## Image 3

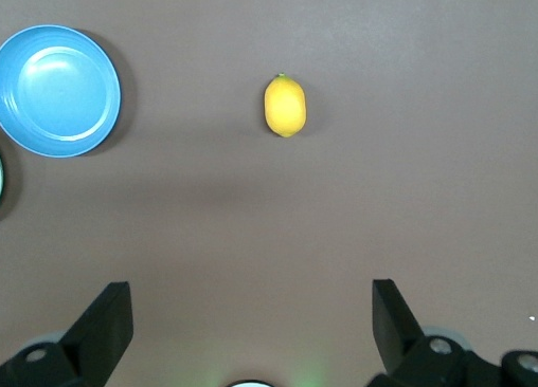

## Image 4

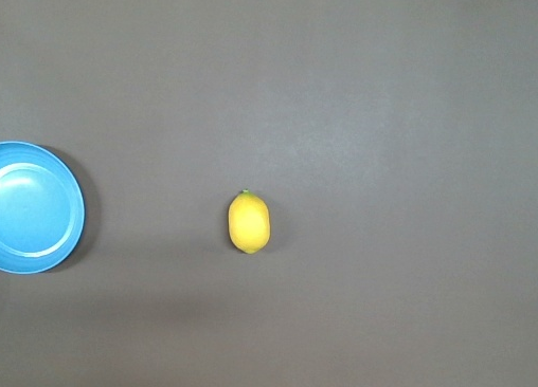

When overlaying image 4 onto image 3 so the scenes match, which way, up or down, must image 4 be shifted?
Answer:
up
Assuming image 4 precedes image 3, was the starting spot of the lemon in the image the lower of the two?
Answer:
yes
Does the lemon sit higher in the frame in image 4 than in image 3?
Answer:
no
